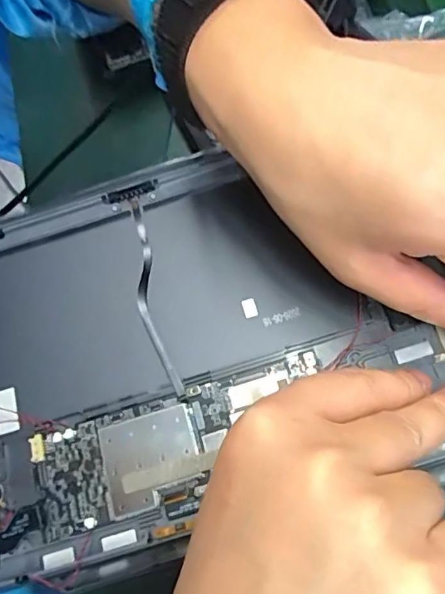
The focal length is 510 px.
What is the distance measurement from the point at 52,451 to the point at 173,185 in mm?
135

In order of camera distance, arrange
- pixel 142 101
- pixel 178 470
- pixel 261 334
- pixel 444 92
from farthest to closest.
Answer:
pixel 142 101, pixel 261 334, pixel 178 470, pixel 444 92

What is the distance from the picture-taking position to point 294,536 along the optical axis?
0.110m

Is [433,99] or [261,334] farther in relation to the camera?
[261,334]

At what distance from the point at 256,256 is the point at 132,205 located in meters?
0.068

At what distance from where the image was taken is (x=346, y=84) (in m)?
0.174

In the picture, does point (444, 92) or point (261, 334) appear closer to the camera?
point (444, 92)

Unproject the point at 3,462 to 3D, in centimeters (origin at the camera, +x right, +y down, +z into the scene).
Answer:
(-9.1, 7.1, 21.1)

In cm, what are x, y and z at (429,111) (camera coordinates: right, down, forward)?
(6.2, -5.2, 16.0)

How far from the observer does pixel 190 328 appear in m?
0.228

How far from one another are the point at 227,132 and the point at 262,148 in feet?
0.061

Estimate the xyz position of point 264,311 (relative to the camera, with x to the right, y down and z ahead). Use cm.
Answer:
(1.9, 0.9, 22.4)

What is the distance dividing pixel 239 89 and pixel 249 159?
0.022m

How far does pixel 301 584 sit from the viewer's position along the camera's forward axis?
0.105 meters

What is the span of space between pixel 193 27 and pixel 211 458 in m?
0.151

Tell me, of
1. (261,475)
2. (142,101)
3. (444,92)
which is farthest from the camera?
(142,101)

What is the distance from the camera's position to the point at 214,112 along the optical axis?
19.8cm

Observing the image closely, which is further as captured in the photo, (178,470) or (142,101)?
(142,101)

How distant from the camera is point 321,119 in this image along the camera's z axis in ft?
0.568

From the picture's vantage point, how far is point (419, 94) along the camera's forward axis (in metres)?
0.164

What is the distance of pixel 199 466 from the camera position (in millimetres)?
193

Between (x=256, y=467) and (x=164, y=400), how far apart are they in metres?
0.095

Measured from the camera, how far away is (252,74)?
0.188m
